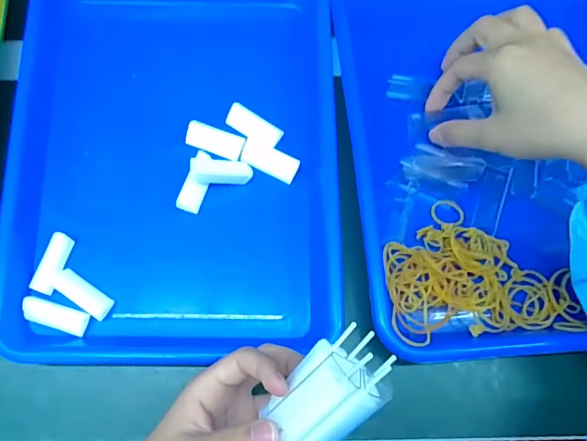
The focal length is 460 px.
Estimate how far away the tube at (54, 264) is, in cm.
34.8
